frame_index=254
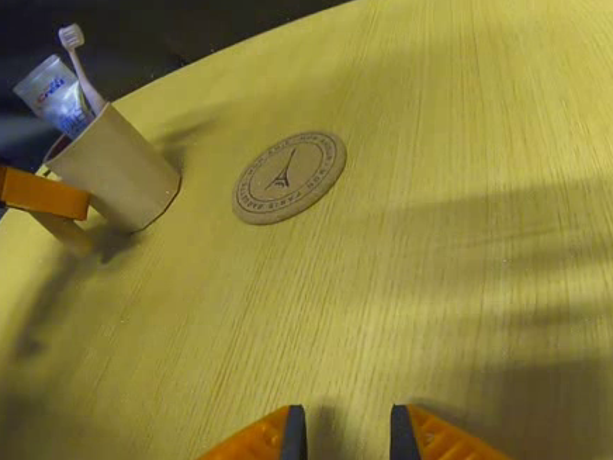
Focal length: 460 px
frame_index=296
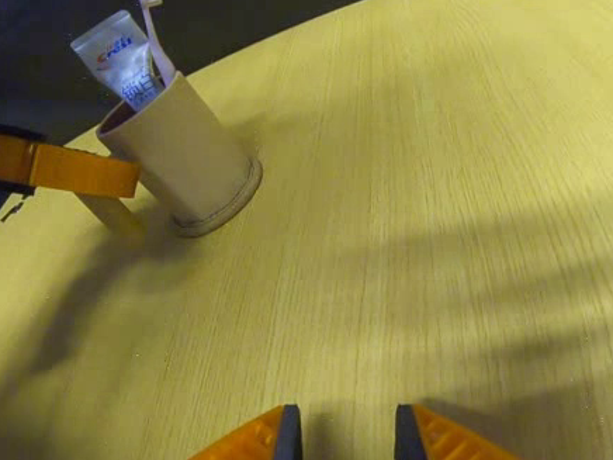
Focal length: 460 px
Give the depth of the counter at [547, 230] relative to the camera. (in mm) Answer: 188 millimeters
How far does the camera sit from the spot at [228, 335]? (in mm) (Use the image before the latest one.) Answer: 244 millimeters
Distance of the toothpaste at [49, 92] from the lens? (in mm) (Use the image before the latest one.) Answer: 307 millimeters
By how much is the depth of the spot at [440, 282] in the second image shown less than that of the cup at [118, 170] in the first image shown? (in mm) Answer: 138 millimeters
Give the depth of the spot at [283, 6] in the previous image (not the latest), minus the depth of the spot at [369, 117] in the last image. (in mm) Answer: 198 millimeters
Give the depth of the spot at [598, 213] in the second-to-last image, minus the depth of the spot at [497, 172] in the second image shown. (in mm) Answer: -52 millimeters
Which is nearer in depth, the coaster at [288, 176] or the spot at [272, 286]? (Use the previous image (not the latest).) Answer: The spot at [272, 286]
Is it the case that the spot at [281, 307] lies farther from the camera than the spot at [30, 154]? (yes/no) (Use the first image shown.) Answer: No
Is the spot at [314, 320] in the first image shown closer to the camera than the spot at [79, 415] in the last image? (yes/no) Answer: Yes
